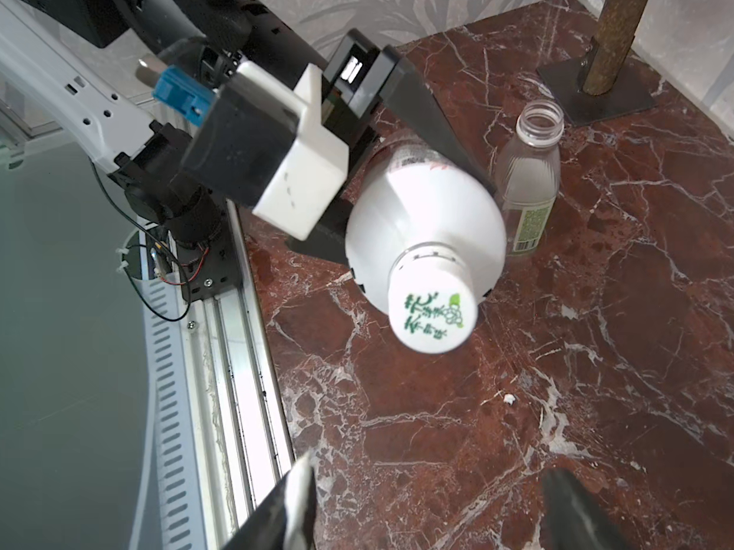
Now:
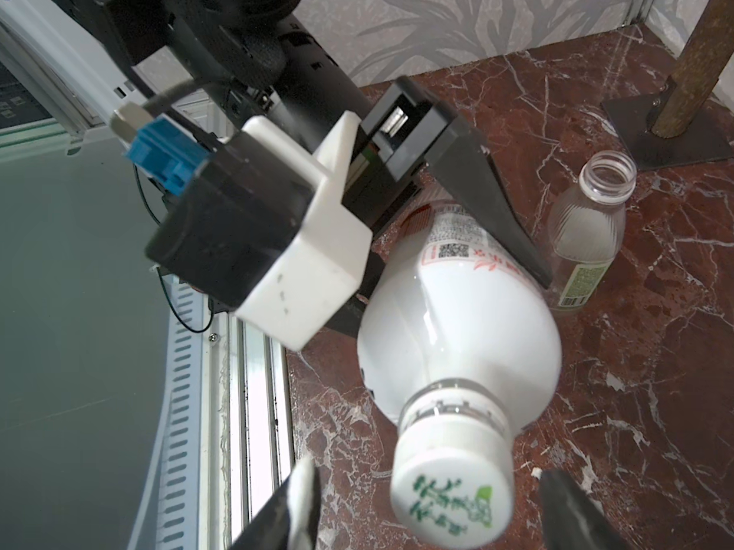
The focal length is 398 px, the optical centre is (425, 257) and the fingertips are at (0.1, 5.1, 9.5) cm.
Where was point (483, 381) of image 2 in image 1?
[446, 242]
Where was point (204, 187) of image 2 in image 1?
[224, 105]
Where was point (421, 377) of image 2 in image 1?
[399, 249]
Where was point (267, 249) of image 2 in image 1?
[275, 153]
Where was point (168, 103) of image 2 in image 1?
[176, 55]
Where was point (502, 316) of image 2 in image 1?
[455, 202]
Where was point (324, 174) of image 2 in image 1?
[304, 105]
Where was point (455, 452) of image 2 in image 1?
[432, 275]
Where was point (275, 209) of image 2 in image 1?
[278, 121]
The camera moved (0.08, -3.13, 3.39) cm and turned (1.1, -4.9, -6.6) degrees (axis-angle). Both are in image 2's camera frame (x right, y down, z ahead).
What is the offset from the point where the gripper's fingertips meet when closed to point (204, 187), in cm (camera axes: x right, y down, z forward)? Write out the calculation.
Match in image 1: (224, 105)
Lens distortion: small, but non-square pixels can throw off triangulation
Depth ≈ 8.8 cm
Right of the camera = (x - centre x) × depth / focal length = (204 - 425) × 8.8 / 398 = -4.9 cm
Down from the camera = (y - centre y) × depth / focal length = (187 - 257) × 8.8 / 398 = -1.5 cm
Offset = (right, down, depth) - fingertips = (-4.9, -1.5, 8.8) - (0.1, 5.1, 9.5) = (-5.0, -6.6, -0.7) cm
Between the fingers? no
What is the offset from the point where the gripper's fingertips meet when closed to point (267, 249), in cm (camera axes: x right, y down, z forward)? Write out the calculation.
Match in image 1: (275, 153)
Lens distortion: small, but non-square pixels can throw off triangulation
Depth ≈ 9.7 cm
Right of the camera = (x - centre x) × depth / focal length = (267 - 425) × 9.7 / 398 = -3.9 cm
Down from the camera = (y - centre y) × depth / focal length = (249 - 257) × 9.7 / 398 = -0.2 cm
Offset = (right, down, depth) - fingertips = (-3.9, -0.2, 9.7) - (0.1, 5.1, 9.5) = (-4.0, -5.3, 0.2) cm
Between the fingers? no
